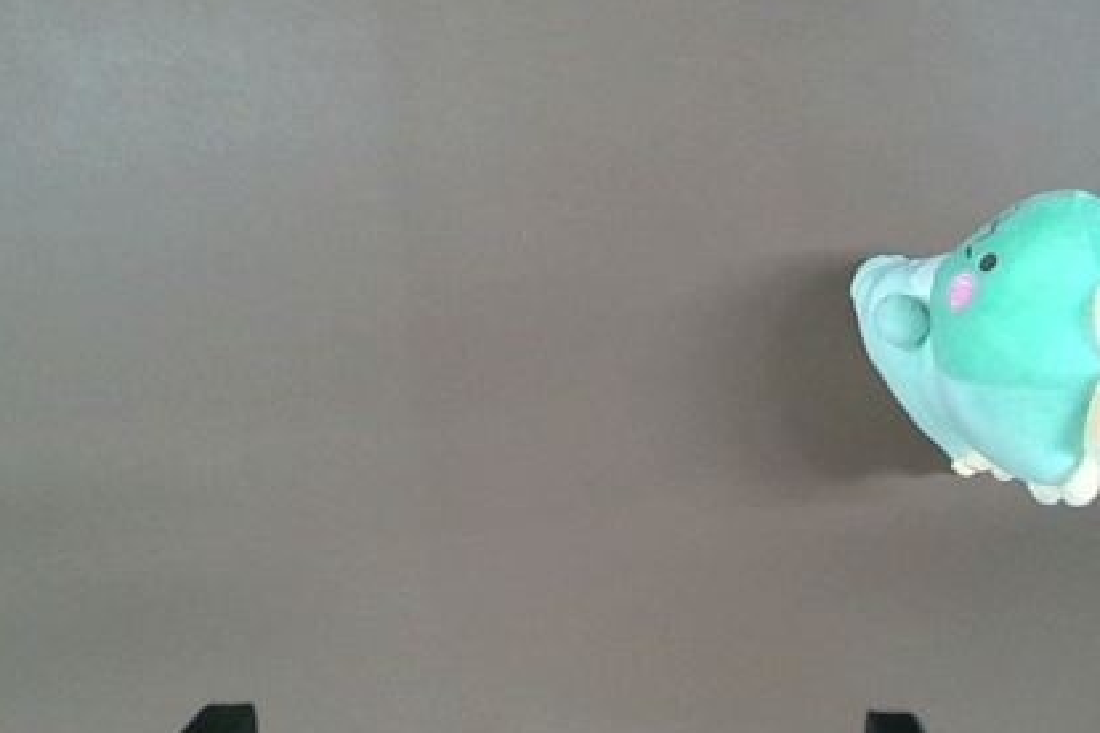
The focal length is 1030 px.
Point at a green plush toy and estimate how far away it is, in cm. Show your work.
Position in the image: (1032, 346)
Endpoints: (988, 226), (1092, 499)
Size in pixels = sqrt((1092 - 988)**2 + (499 - 226)**2) = 292 px
True size ~ 12.3 cm
Depth = focal length * true size / size in pixels = 1030 * 12.3 / 292 = 43.4 cm
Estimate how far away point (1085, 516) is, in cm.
60.8
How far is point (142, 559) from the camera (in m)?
0.60
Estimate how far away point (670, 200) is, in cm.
57.3
